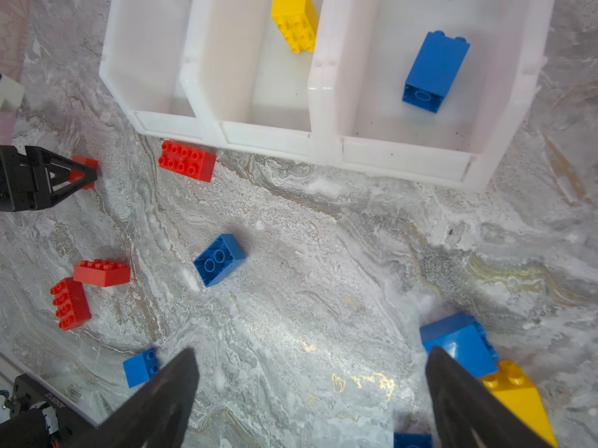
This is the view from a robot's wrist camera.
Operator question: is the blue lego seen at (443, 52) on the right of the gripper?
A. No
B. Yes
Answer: B
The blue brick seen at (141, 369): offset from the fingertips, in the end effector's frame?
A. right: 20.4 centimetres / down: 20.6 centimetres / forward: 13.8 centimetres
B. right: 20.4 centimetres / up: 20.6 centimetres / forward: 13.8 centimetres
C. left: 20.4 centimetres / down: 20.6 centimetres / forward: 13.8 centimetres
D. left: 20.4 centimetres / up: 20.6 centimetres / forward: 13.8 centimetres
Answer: C
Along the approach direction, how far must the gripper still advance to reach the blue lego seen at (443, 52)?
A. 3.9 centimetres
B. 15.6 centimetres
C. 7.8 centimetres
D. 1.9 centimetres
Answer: B
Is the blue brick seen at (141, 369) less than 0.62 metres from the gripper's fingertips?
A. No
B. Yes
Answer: B
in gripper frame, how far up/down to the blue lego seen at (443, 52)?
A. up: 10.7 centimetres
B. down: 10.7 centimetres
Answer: A
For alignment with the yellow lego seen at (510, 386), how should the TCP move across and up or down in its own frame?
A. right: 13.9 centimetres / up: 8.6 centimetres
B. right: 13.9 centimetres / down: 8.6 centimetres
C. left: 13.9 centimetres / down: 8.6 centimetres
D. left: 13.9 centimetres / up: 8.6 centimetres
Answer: B
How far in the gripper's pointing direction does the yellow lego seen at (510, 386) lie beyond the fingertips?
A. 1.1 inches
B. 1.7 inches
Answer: B
